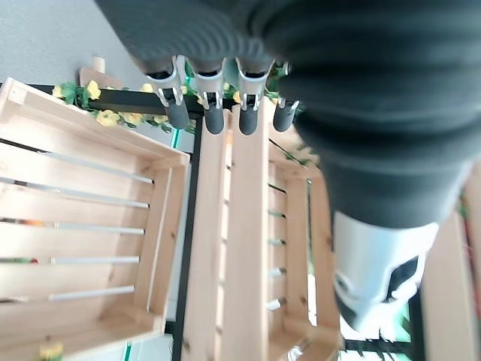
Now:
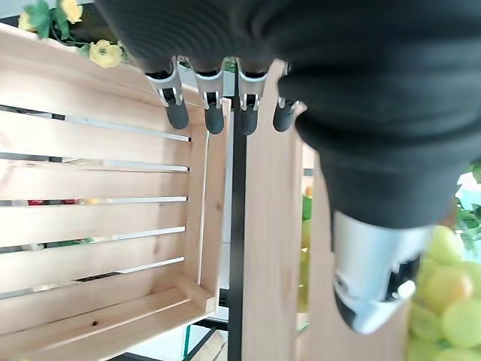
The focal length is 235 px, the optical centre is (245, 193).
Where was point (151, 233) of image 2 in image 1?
[109, 259]
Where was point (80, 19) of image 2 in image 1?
[98, 97]
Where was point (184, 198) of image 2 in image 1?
[142, 231]
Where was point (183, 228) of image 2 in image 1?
[137, 258]
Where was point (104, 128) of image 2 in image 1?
[86, 167]
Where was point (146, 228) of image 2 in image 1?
[105, 254]
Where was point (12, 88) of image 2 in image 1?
[21, 129]
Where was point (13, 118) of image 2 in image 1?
[16, 151]
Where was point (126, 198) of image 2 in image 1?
[93, 226]
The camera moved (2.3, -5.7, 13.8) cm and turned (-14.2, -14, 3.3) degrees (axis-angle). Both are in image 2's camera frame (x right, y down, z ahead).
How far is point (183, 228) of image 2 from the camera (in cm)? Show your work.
Same point in image 1: (137, 258)
Lens distortion: small
Corrected for the turn = (137, 258) rotated by (14.2, 14, -3.3) degrees = (205, 199)
Parallax in y = 199 - 228 = -29 px
Pixels from centre = 199 - 193 = 6 px
Depth = (focal length × move down - pixels from centre × move ahead) / parallax = (235 × (-5.7) - 6 × 13.8) / (-29) = (-1339.5 - 82.8) / (-29) = -1422.3 / (-29) = 49.0 cm
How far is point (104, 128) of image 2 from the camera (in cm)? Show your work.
Same point in image 1: (86, 167)
Lens distortion: small
Corrected for the turn = (86, 167) rotated by (14.2, 14, -3.3) degrees = (151, 119)
Parallax in x = 151 - 104 = 47 px
Pixels from centre = 151 - 245 = -94 px
Depth = (focal length × move right - pixels from centre × move ahead) / parallax = (235 × 2.3 - (-94) × 13.8) / 47 = (540.5 - (-1297.2)) / 47 = 1837.7 / 47 = 39.1 cm
